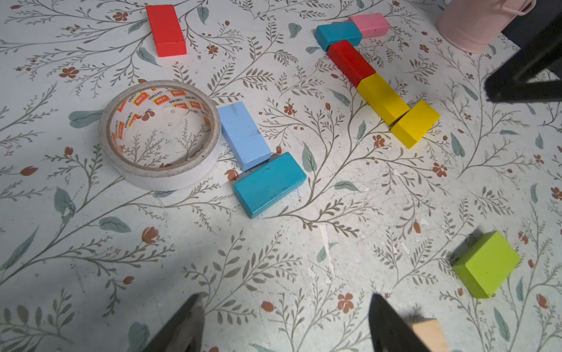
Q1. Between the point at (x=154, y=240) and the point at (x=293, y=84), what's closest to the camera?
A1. the point at (x=154, y=240)

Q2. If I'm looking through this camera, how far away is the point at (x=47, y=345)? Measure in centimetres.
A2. 14.9 cm

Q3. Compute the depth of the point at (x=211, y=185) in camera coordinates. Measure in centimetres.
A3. 21.0 cm

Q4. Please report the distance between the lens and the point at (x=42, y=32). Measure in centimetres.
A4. 24.0 cm

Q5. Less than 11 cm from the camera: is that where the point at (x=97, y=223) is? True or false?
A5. false

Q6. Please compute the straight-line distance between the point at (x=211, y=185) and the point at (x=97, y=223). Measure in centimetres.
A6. 8.5 cm

